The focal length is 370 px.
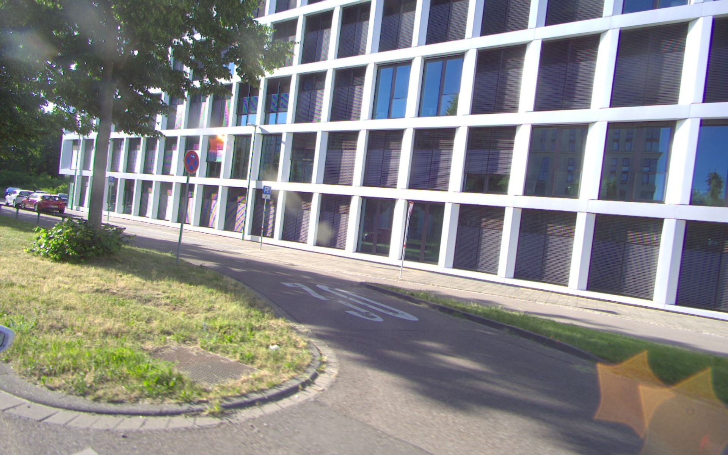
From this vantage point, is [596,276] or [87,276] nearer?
[87,276]

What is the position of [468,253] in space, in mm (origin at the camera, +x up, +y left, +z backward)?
(-671, -4688, -17032)

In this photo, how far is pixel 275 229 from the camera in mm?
23175

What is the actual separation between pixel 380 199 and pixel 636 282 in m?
11.4

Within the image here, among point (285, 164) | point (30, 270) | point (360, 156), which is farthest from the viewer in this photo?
point (285, 164)

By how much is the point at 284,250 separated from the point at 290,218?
273cm

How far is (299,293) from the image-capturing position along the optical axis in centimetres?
870

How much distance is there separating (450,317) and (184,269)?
6575mm

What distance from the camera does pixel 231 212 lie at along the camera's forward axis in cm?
2538

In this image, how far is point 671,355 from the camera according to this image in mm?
6863

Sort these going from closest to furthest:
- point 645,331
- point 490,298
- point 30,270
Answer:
point 30,270 < point 645,331 < point 490,298

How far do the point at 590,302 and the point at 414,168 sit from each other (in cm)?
939

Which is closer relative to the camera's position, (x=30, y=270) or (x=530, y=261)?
(x=30, y=270)

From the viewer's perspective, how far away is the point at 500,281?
52.6ft

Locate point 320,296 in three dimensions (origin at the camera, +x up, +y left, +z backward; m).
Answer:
(-1.30, 1.03, -8.59)

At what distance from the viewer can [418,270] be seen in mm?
18003

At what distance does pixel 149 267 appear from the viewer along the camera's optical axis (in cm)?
911

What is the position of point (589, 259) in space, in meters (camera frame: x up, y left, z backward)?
(-0.82, -8.69, -14.51)

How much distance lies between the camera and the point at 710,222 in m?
12.8

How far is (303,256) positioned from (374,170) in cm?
570

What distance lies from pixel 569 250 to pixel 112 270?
598 inches

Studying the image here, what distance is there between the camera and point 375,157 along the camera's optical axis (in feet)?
64.7
